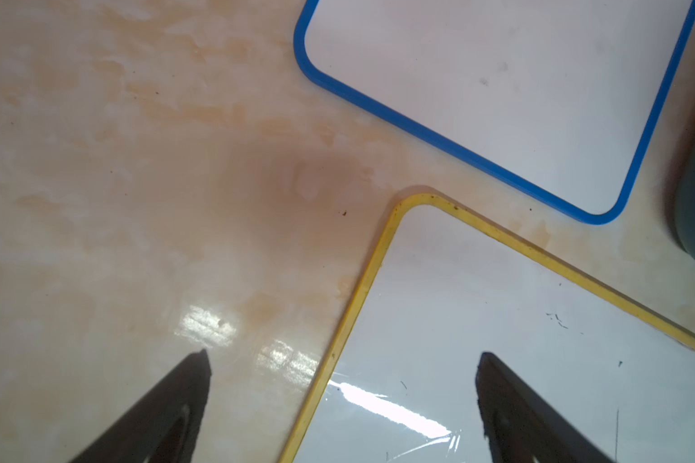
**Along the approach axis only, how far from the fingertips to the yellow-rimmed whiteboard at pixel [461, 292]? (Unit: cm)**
6.6 cm

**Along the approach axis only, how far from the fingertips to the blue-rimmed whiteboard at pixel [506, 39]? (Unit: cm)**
12.6 cm

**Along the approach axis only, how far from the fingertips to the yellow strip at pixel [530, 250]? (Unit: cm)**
7.9 cm

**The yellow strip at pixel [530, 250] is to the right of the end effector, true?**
Yes

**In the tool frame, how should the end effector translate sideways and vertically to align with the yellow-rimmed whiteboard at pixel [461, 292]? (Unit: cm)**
Right: 6.5 cm, down: 3.4 cm

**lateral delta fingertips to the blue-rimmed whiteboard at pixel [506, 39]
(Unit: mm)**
Right: 91 mm

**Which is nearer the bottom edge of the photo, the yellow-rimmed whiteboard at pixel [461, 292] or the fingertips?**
The fingertips

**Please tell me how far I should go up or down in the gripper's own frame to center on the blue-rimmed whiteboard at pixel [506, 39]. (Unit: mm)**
Up: 83 mm

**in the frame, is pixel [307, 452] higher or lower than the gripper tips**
Lower

